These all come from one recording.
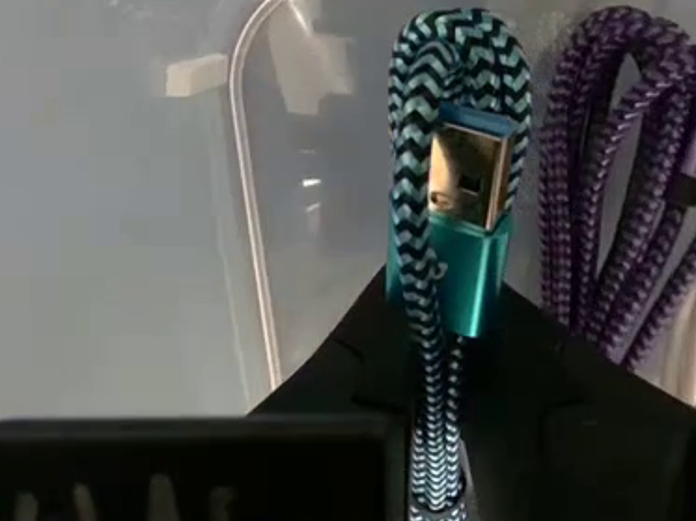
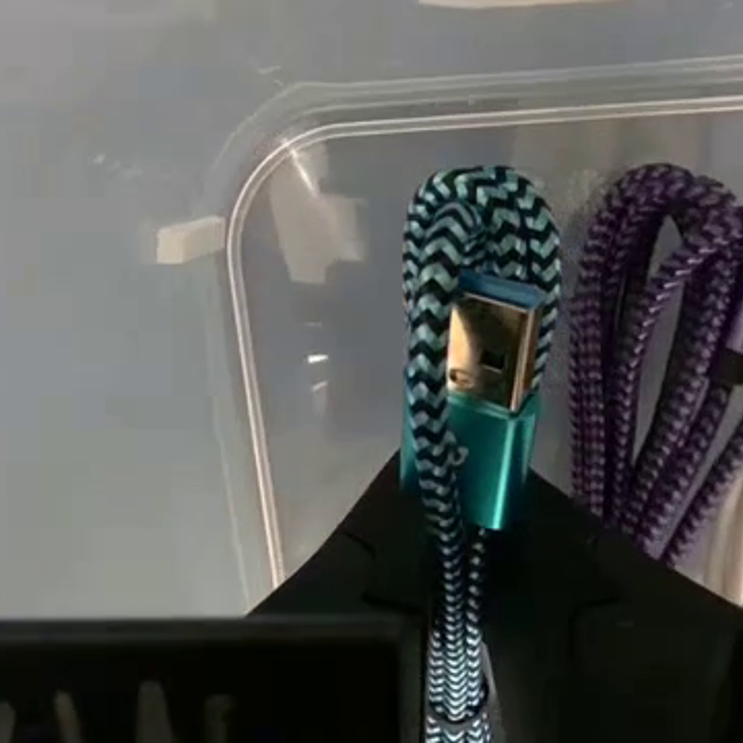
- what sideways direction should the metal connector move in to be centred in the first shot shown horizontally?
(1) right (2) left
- 2
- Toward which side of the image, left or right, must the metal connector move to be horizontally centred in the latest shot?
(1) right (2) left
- 2
